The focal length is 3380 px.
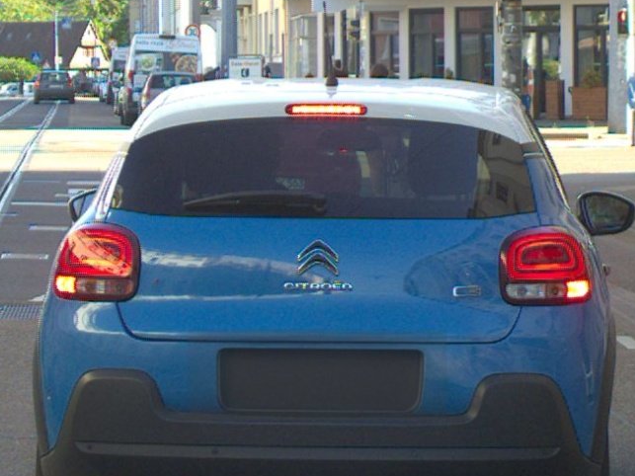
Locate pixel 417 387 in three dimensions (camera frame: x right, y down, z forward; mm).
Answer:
(273, 407, 9296)

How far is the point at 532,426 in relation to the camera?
921 centimetres

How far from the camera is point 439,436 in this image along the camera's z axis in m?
9.26

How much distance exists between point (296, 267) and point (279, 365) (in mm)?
283

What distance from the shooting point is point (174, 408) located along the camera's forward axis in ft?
30.4

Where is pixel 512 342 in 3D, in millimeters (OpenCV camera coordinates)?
(532, 282, 9281)

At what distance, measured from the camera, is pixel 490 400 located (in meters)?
9.22

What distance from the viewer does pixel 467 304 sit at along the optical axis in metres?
9.29

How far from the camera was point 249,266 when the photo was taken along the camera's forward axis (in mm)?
9343

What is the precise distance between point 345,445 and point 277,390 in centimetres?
24

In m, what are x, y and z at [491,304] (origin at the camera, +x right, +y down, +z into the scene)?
(0.48, 0.18, 9.30)

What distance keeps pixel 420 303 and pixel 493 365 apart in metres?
0.26

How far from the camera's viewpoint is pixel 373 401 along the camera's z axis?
9.24m

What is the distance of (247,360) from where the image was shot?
932 centimetres

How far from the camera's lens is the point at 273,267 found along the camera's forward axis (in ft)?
30.6
